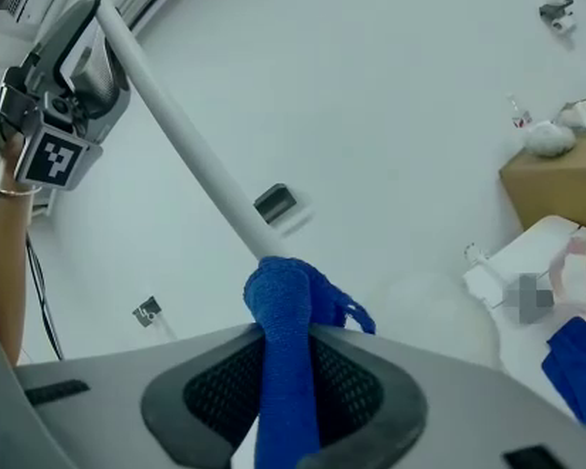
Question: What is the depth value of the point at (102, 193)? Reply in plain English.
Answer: The point at (102, 193) appears at a camera distance of 49.3 in.

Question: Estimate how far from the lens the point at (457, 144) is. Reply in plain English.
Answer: The point at (457, 144) sits 25.8 in from the camera.

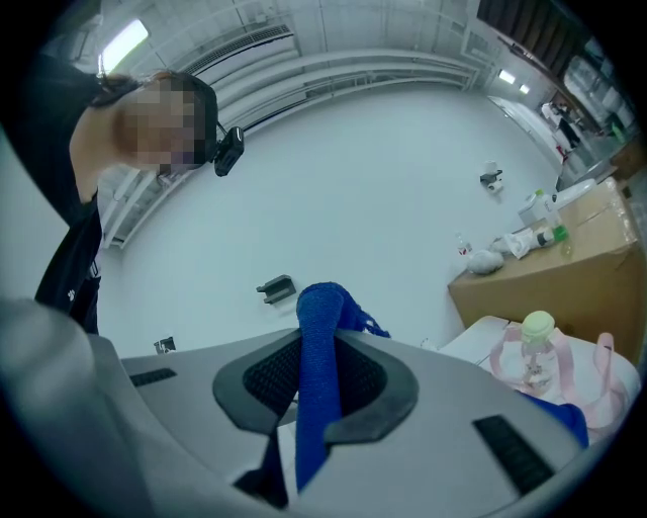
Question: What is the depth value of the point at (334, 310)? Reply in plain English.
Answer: The point at (334, 310) appears at a camera distance of 4.1 in.

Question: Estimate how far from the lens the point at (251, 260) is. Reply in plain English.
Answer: The point at (251, 260) sits 35.4 in from the camera.

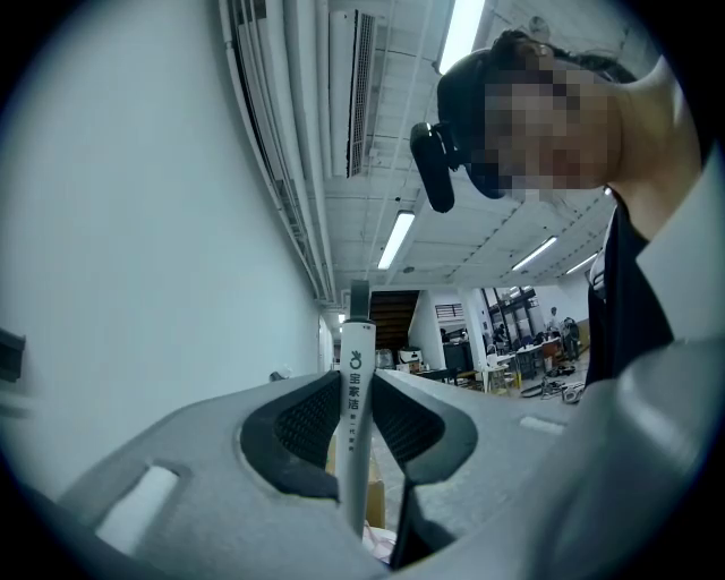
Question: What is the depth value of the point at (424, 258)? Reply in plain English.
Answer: The point at (424, 258) appears at a camera distance of 125.5 in.

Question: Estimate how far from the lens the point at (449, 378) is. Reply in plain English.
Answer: The point at (449, 378) sits 109.6 in from the camera.

